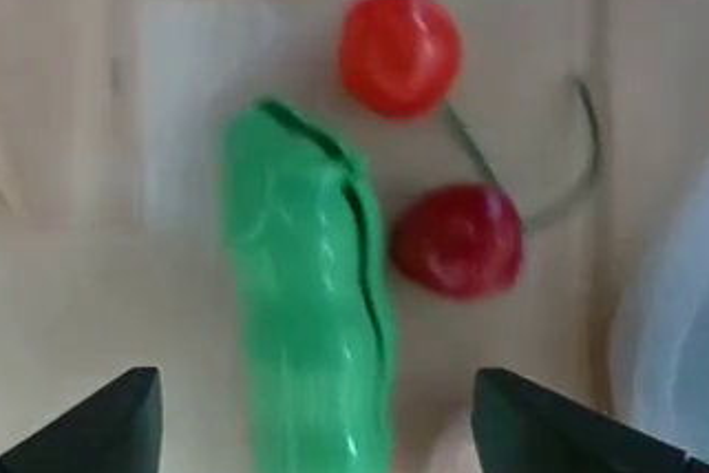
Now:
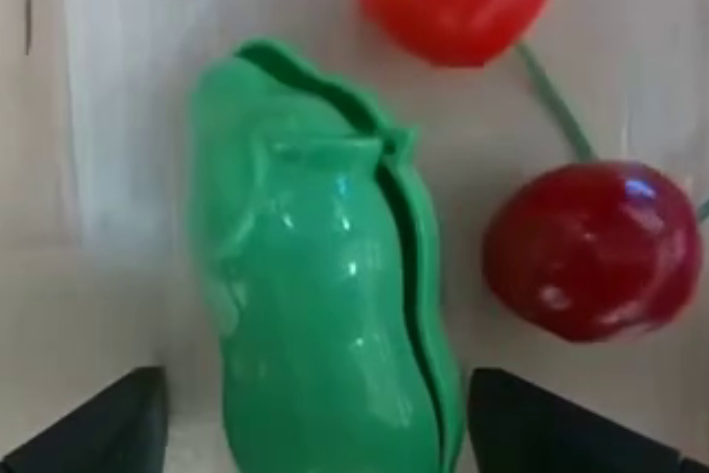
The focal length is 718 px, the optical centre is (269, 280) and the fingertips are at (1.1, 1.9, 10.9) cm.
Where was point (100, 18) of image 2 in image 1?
[165, 77]
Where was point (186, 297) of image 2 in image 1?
[217, 261]
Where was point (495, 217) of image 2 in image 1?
[401, 216]
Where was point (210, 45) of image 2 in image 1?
[239, 93]
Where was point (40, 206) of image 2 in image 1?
[117, 200]
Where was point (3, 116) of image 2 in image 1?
[95, 140]
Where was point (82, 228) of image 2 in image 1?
[145, 216]
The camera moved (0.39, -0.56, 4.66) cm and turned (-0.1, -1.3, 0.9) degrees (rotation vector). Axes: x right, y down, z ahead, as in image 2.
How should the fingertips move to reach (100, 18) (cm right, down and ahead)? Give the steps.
Same point in image 1: (165, 77)
Lens distortion: small
Corrected for the turn = (165, 77) rotated by (0.1, 1.3, -0.9) degrees = (178, 78)
Parallax in x = 178 − 100 = 78 px
Pixels from centre = 178 − 269 = -91 px
Depth = (focal length × move right − pixels from centre × move ahead) ÷ parallax = (718 × 0.39 − (-91) × 4.66) ÷ 78 = (280.02 − (-424.06)) ÷ 78 = 704.08 ÷ 78 = 9.0 cm
Right of the camera = (x − centre x) × depth ÷ focal length = (100 − 269) × 9.0 ÷ 718 = -2.1 cm
Down from the camera = (y − centre y) × depth ÷ focal length = (18 − 280) × 9.0 ÷ 718 = -3.3 cm
From the fingertips = (right, down, depth) − fingertips = (-2.1, -3.3, 9.0) − (1.1, 1.9, 10.9) = (-3.2, -5.2, -1.9) cm
Is that point where the fingertips would close? no
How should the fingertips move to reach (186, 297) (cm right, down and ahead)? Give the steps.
Same point in image 1: (217, 261)
Lens distortion: small
Corrected for the turn = (217, 261) rotated by (0.1, 1.3, -0.9) degrees = (233, 260)
Parallax in x = 233 − 186 = 47 px
Pixels from centre = 233 − 269 = -36 px
Depth = (focal length × move right − pixels from centre × move ahead) ÷ parallax = (718 × 0.39 − (-36) × 4.66) ÷ 47 = (280.02 − (-167.76)) ÷ 47 = 447.78 ÷ 47 = 9.5 cm
Right of the camera = (x − centre x) × depth ÷ focal length = (186 − 269) × 9.5 ÷ 718 = -1.1 cm
Down from the camera = (y − centre y) × depth ÷ focal length = (297 − 280) × 9.5 ÷ 718 = 0.2 cm
From the fingertips = (right, down, depth) − fingertips = (-1.1, 0.2, 9.5) − (1.1, 1.9, 10.9) = (-2.2, -1.7, -1.4) cm
Is that point where the fingertips would close? no
